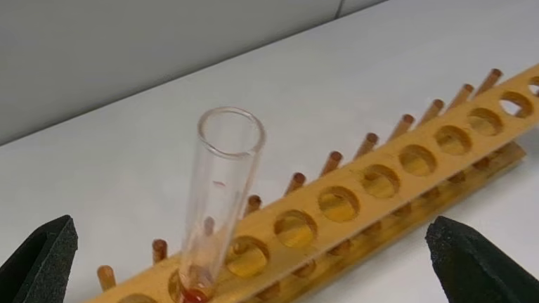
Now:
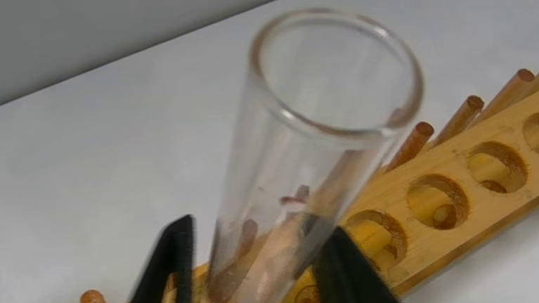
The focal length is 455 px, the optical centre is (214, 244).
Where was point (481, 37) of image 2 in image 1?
[396, 86]
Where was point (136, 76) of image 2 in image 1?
[126, 116]
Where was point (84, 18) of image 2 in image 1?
[87, 73]
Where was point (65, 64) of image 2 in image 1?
[70, 107]
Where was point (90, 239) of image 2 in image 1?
[93, 242]
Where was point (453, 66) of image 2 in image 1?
[375, 108]
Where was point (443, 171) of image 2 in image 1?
[343, 183]
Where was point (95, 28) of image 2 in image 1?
[95, 80]
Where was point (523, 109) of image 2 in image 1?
[400, 142]
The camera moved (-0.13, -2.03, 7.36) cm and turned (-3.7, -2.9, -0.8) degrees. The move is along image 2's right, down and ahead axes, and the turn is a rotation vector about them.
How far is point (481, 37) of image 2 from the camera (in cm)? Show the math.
Match in image 1: (396, 86)
Lens distortion: small
Corrected for the turn = (396, 86) rotated by (3.7, 2.9, 0.8) degrees = (431, 51)
Parallax in x = 431 - 481 = -50 px
Pixels from centre = 431 - 214 = 217 px
Depth = (focal length * move right - pixels from centre * move ahead) / parallax = (455 * (-0.13) - 217 * 7.36) / (-50) = (-59.15 - 1597.12) / (-50) = -1656.27 / (-50) = 33.1 cm
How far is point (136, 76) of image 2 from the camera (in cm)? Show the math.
Match in image 1: (126, 116)
Lens distortion: small
Corrected for the turn = (126, 116) rotated by (3.7, 2.9, 0.8) degrees = (150, 84)
Parallax in x = 150 - 136 = 14 px
Pixels from centre = 150 - 214 = -64 px
Depth = (focal length * move right - pixels from centre * move ahead) / parallax = (455 * (-0.13) - (-64) * 7.36) / 14 = (-59.15 - (-471.04)) / 14 = 411.89 / 14 = 29.4 cm
